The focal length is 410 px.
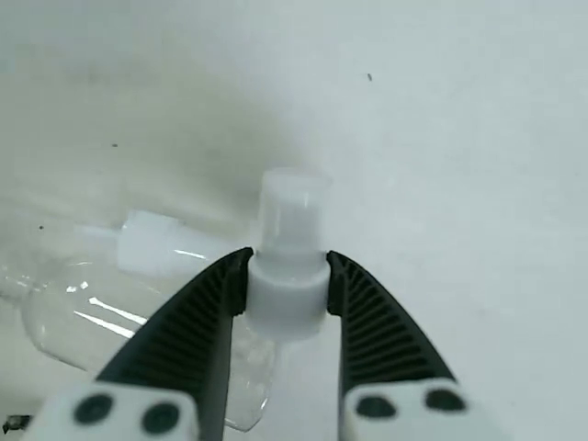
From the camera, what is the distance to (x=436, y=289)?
0.15 meters

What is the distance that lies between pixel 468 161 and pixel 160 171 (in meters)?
0.10

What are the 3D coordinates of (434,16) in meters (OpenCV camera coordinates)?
(0.034, -0.053, 0.107)

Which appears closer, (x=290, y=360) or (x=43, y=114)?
(x=43, y=114)

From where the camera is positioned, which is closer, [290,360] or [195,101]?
[195,101]

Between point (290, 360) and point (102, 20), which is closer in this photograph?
point (102, 20)

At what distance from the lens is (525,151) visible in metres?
0.12

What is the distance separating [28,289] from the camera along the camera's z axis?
179 mm

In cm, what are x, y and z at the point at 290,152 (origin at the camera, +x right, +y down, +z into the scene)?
(-0.3, -2.2, 13.2)

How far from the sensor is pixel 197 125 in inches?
5.12

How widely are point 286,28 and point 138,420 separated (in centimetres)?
9.8

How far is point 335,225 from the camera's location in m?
0.14

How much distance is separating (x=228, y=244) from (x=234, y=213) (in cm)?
1.4

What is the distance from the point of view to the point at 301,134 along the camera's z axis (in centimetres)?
12.8

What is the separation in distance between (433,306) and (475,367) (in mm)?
38

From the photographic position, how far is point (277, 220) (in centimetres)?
12.5

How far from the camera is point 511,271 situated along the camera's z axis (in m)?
0.15

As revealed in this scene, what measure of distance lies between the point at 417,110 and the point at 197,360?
0.293 feet

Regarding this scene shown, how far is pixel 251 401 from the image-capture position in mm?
204

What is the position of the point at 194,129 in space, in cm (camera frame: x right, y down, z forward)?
(-3.4, -2.9, 13.1)

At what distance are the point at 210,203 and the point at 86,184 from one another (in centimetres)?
4.5
